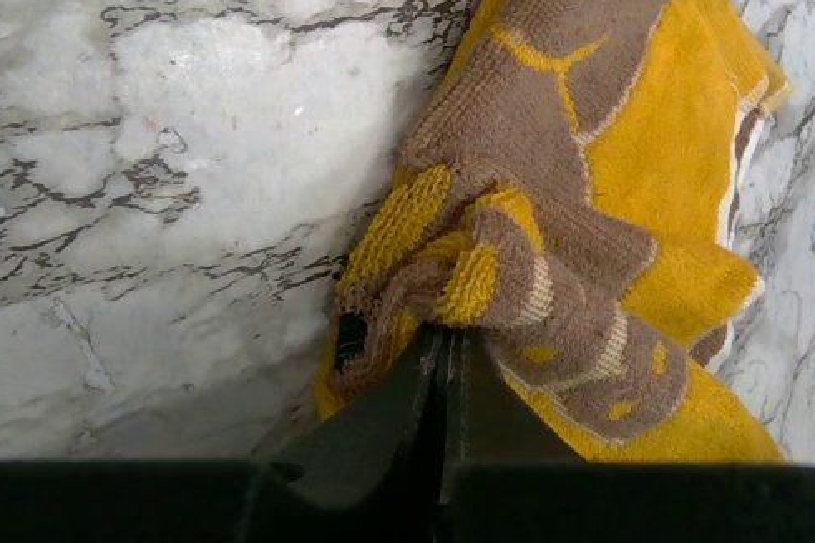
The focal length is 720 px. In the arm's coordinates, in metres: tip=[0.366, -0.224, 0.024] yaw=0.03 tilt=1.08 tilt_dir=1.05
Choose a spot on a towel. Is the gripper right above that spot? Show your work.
Towel: pixel (593, 324)
Where the gripper would land: (444, 335)
Gap right in the picture ≈ 0.022 m
Gap up in the picture ≈ 0.002 m
Picture right, in the arm's axes = (cos(yaw), sin(yaw)) = (cos(0.03), sin(0.03)) = (1.000, 0.030)
Picture up, in the arm's axes = (-sin(yaw), cos(yaw)) = (-0.030, 1.000)
Move = gap right · picture right + gap up · picture up = 0.022 · (1.000, 0.030) + 0.002 · (-0.030, 1.000) = (0.022, 0.003) m
Target = tip + move = (0.366, -0.224) + (0.022, 0.003) = (0.388, -0.221) m
Distance to move = √(0.022² + 0.003²) = 0.022 m
Lined up (within 0.02 m)? 0.022 ≥ 0.02, so no
